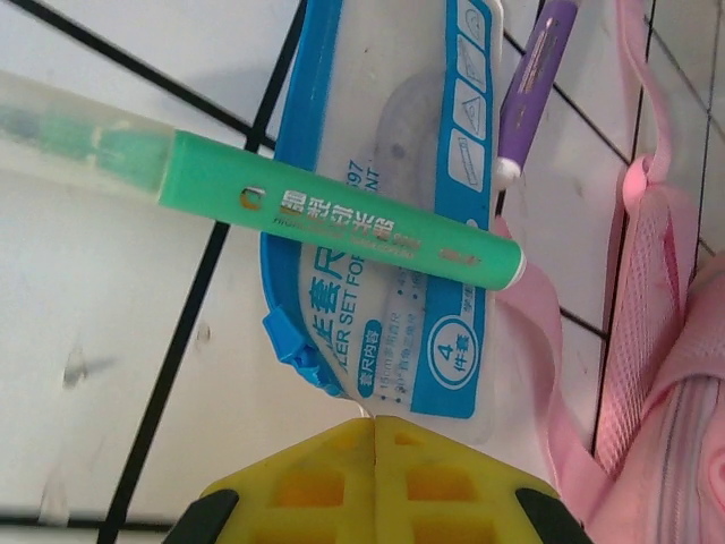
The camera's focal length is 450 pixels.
Is distance camera to the green pen at column 341, row 221 smaller than 20 centimeters?
=> Yes
What is the direct line distance between pixel column 621, row 204 and pixel column 455, row 177, in cm?
=> 14.6 centimeters
From the camera, how far is the white-and-blue packet at column 385, row 136, in cm?
=> 13.5 centimeters
